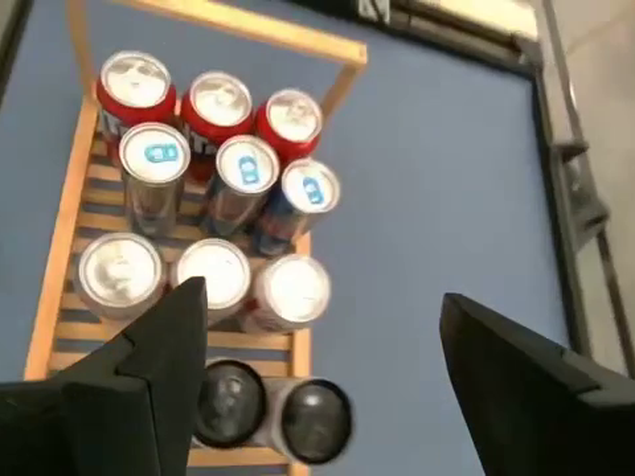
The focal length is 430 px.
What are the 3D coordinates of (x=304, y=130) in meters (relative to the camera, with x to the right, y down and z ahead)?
(-0.012, -0.100, 0.397)

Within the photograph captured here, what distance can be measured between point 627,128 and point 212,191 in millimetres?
2890

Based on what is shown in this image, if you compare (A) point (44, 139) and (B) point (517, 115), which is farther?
(B) point (517, 115)

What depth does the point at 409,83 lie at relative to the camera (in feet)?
2.214

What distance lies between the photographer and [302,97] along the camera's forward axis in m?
0.405

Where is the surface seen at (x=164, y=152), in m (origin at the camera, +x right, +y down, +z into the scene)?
(-0.120, -0.067, 0.330)

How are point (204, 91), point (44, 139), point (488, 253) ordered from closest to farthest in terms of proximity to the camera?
point (204, 91) < point (44, 139) < point (488, 253)

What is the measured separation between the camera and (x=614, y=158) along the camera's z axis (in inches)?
93.28

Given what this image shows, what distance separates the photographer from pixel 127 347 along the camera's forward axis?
7.0 cm

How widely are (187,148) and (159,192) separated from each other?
41 mm

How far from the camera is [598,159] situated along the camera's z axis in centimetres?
232.2

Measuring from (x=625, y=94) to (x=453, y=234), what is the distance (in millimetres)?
2747

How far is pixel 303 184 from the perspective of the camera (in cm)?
36.7

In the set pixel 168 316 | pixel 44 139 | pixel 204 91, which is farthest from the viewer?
pixel 44 139

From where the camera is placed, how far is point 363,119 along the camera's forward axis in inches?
24.23

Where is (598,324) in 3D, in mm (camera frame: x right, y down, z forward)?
(1211, 374, 1887)

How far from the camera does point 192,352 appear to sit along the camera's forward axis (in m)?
0.085

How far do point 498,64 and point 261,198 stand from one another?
0.600 metres

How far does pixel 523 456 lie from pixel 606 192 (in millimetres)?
2615

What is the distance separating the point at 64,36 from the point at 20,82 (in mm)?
82

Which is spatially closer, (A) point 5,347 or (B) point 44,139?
(A) point 5,347

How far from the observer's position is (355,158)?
1.922ft

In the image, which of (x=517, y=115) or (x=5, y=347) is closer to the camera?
(x=5, y=347)
